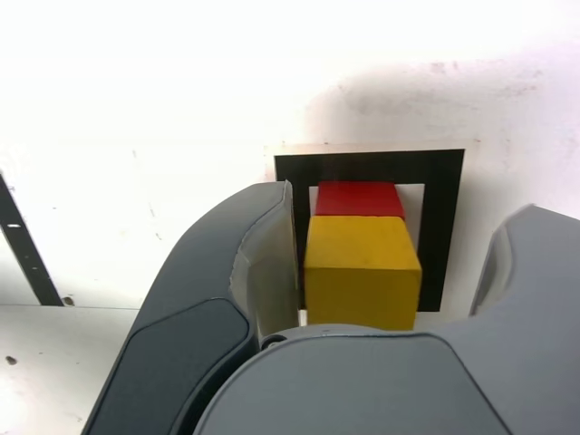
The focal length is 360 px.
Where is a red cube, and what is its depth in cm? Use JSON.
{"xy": [359, 199], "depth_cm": 17.0}
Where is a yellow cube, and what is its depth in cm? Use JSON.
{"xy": [363, 267], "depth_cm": 12.4}
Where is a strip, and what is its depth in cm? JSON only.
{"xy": [24, 241], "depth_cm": 23.8}
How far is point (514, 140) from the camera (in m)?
0.171
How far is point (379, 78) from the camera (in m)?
0.166
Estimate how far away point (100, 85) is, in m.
0.183
